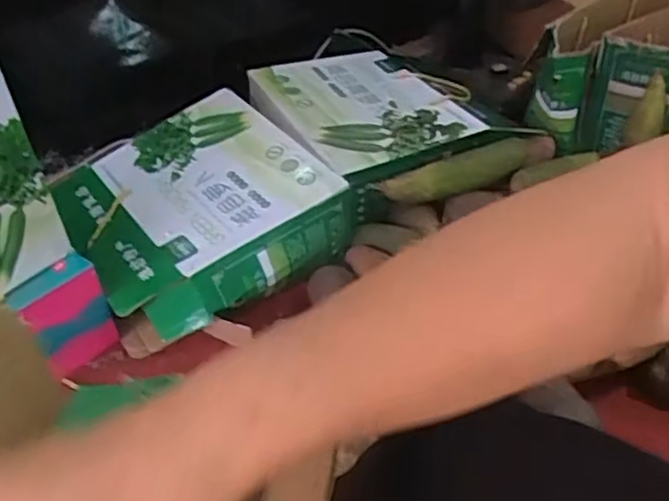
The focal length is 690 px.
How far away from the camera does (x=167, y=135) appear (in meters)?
1.137

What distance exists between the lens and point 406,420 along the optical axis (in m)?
0.263

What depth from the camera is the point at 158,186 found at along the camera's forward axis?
3.478ft

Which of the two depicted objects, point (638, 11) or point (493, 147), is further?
point (638, 11)

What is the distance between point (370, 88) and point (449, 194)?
305mm

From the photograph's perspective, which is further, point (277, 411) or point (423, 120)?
point (423, 120)

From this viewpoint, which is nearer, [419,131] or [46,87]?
[419,131]

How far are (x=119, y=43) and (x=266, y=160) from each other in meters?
0.589

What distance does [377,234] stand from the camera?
1.027 m

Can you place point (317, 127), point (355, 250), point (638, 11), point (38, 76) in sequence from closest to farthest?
point (355, 250)
point (317, 127)
point (638, 11)
point (38, 76)

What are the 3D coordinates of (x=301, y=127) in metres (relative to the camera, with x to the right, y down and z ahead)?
(-0.052, -0.198, 1.114)

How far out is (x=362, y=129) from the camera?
1.115 meters

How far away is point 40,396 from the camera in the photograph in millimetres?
382

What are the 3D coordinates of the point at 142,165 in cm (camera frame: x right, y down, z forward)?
(-30.3, -13.5, 109.6)

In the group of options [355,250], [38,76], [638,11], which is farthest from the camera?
[38,76]

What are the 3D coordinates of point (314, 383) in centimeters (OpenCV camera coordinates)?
(-0.7, 4.4, 23.2)

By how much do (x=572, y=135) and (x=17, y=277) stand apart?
2.769ft

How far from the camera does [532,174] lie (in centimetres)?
100.8

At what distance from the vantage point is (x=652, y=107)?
1.021 metres

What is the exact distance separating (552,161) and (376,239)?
293 millimetres

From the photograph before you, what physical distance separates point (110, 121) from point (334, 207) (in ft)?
2.713

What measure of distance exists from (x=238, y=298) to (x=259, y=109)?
15.00 inches

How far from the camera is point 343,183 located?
0.978 meters
